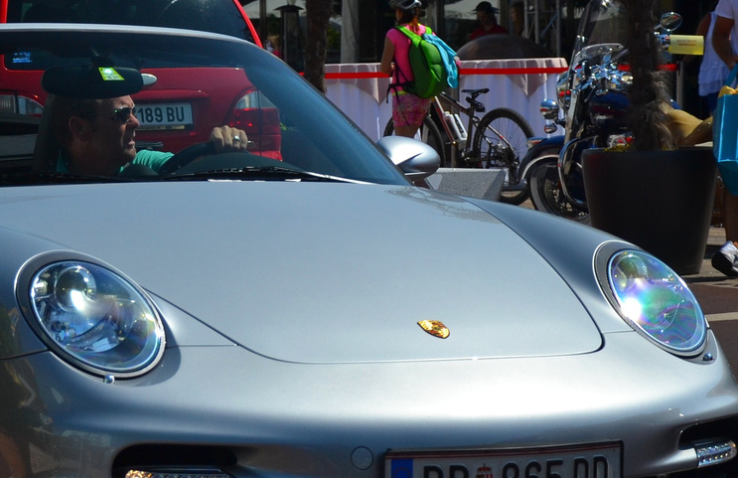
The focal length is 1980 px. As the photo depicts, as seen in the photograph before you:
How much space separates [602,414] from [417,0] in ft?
40.5

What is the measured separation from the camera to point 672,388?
159 inches

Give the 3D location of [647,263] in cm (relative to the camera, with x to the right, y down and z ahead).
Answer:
(62, 6, 450)

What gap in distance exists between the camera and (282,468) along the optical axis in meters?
3.62

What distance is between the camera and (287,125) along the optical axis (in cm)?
510

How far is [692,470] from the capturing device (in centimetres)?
403

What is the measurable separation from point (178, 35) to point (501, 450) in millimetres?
1928

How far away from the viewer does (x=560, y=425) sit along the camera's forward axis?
12.4 feet

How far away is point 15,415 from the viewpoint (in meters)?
3.71

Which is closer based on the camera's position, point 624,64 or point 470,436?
point 470,436

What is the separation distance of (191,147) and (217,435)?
137 cm

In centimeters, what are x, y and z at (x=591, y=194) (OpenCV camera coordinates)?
(126, -25, 1141)

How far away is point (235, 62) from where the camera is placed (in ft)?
17.3

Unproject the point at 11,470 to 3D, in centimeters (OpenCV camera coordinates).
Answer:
(-68, 44, 372)

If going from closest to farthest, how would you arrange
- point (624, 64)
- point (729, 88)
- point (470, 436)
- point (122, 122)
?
point (470, 436) < point (122, 122) < point (729, 88) < point (624, 64)

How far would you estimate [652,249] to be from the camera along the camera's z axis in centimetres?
1118

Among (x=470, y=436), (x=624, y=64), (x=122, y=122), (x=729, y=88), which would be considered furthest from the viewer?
(x=624, y=64)

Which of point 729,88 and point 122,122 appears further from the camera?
point 729,88

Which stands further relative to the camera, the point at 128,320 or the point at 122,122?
the point at 122,122

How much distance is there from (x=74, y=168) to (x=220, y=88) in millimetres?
507

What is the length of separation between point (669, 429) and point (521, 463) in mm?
369

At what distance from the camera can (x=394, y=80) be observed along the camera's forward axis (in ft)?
52.2

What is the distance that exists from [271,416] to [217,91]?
159cm
